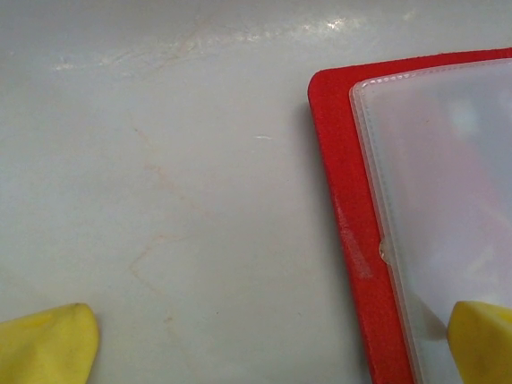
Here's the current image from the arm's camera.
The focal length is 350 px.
How big is the sideways gap from the hand to the card holder at 455,136, and which way? Give it in m. No need to be exact. Just the number. Use signs: + is left.
Answer:
-0.05
From what the wrist cam shows, up or down to be dead-on the card holder at 455,136?
Answer:
up
How far must the jaws travel forward to reach the level of the card holder at 455,136? Give it in m. No need to be exact. Just the number.
Answer:
0.03
